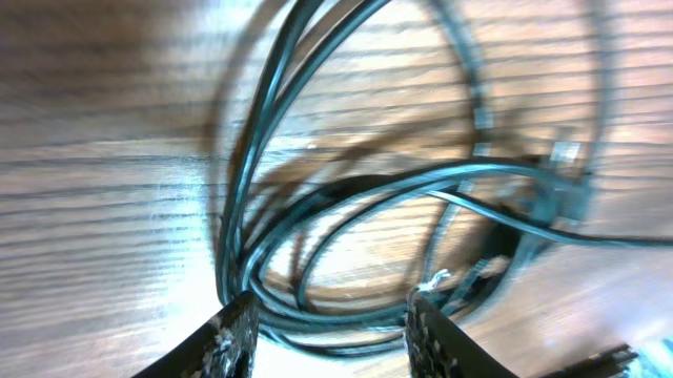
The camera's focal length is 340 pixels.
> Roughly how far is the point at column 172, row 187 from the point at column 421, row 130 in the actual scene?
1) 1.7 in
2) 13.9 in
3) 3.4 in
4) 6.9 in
3
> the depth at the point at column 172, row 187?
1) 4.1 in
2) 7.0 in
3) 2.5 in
1
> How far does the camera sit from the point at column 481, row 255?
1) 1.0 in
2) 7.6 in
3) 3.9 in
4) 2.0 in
2
